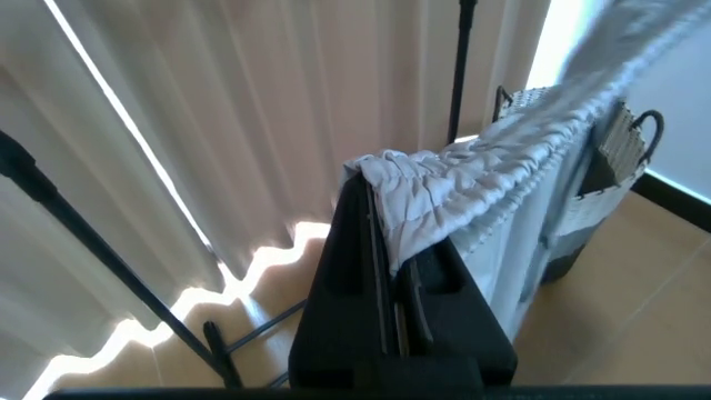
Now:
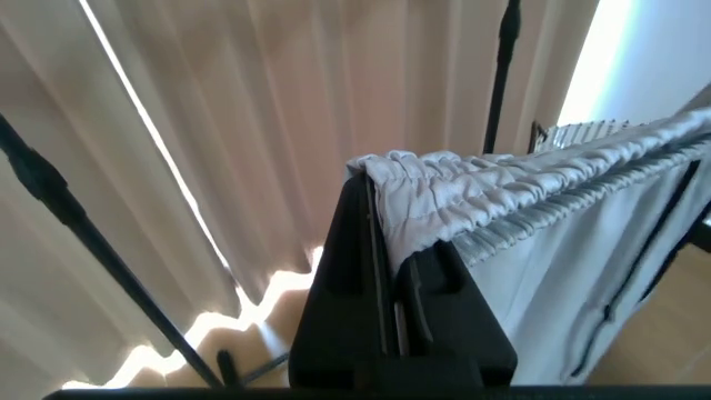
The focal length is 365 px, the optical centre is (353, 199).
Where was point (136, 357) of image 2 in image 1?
[122, 330]
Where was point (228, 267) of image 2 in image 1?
[209, 245]
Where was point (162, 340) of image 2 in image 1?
[149, 315]
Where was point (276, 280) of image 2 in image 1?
[259, 256]
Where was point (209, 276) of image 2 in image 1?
[190, 253]
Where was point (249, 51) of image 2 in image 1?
[213, 24]
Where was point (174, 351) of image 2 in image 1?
[160, 324]
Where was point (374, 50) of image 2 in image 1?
[341, 19]
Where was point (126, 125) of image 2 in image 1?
[91, 103]
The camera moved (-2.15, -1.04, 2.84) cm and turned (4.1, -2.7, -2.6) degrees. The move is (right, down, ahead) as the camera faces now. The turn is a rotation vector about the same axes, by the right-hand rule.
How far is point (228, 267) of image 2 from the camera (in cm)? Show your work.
In image 1: (209, 245)
Lens distortion: small
With the camera's turn undone = (209, 245) rotated by (-4.1, 2.7, 2.6) degrees = (225, 265)
Shift in x = 225 - 228 = -3 px, too small to triangulate
Depth ≈ 103.3 cm
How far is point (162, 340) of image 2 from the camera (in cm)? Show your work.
In image 1: (149, 315)
Lens distortion: small
With the camera's turn undone = (149, 315) rotated by (-4.1, 2.7, 2.6) degrees = (161, 332)
Shift in y = 332 - 340 = -8 px, too small to triangulate
Depth ≈ 105.8 cm
